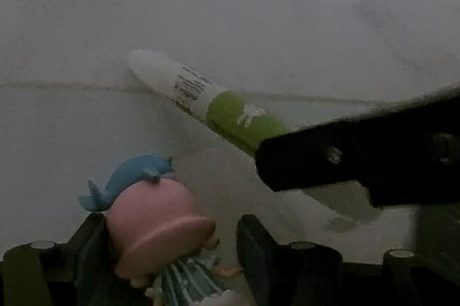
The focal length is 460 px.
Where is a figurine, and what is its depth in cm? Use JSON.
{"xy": [158, 232], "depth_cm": 13.2}
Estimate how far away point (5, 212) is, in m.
0.166
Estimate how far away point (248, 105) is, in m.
0.163
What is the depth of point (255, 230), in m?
0.126
